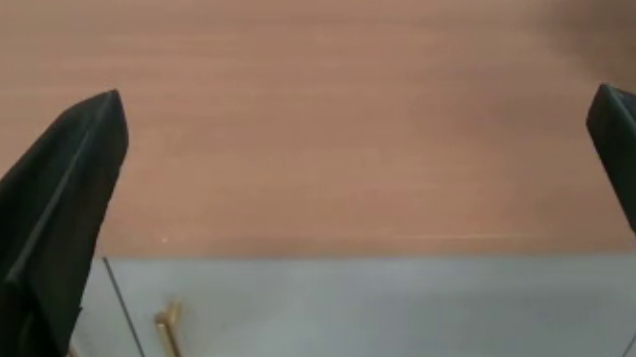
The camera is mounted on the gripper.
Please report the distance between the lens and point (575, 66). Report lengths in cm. approximately 50.7 cm
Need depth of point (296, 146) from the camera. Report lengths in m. approximately 0.437 m
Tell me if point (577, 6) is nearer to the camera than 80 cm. yes
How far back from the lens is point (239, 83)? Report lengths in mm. approximately 490 mm
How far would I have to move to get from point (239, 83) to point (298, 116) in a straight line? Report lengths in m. approximately 0.063 m
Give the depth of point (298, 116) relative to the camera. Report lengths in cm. approximately 46.1 cm
